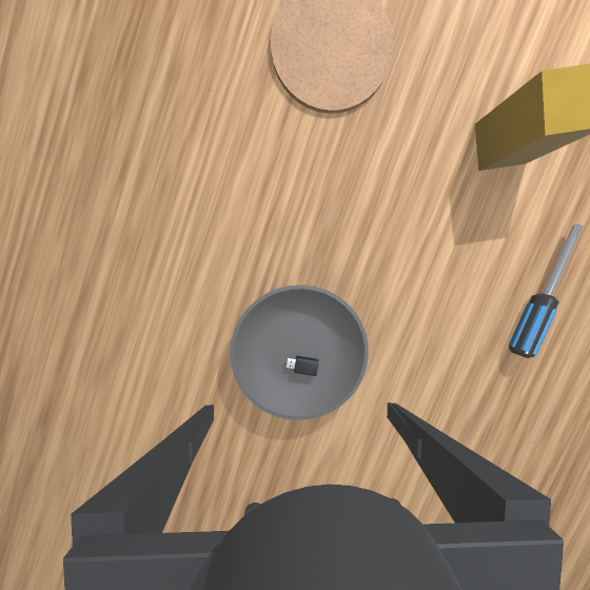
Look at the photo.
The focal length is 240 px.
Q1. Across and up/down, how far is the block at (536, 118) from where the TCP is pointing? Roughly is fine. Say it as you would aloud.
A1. Fifteen centimetres to the right / seventeen centimetres up.

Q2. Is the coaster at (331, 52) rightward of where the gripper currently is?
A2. Yes.

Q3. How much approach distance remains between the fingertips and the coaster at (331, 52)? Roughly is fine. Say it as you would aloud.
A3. Six centimetres.

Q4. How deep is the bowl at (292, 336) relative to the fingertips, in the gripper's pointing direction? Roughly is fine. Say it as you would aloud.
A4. Six centimetres.

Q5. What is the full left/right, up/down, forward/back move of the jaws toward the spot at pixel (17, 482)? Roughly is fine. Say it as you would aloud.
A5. Twenty-four centimetres to the left / ten centimetres down / seven centimetres forward.

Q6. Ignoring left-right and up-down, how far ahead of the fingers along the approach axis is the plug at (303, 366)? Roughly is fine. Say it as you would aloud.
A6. Six centimetres.

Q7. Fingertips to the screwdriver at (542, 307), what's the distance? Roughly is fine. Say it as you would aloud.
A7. Twenty-one centimetres.

